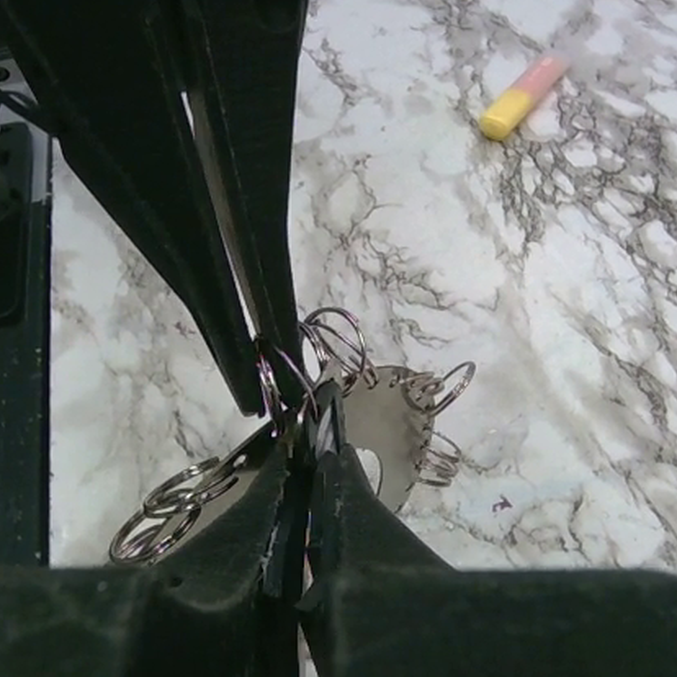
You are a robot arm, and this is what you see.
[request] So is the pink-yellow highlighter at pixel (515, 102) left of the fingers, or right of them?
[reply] Right, as far as I can tell.
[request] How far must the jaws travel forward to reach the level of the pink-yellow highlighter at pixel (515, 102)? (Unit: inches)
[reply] Still 13.9 inches.
